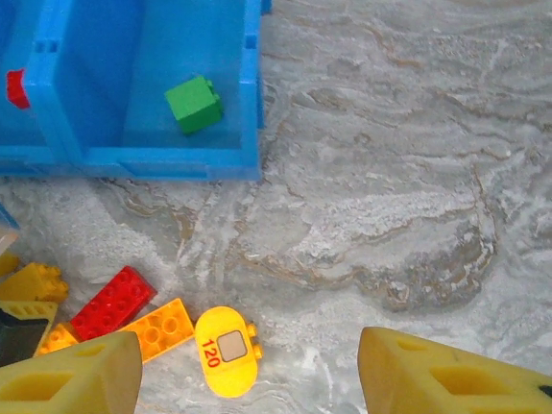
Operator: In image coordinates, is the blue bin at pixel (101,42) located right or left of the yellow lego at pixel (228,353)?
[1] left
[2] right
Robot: [1]
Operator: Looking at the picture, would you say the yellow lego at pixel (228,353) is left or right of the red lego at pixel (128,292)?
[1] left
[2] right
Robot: [2]
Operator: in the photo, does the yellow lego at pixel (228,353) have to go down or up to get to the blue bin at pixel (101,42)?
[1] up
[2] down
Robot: [1]
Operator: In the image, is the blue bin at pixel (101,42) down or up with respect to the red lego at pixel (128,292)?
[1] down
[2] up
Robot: [2]
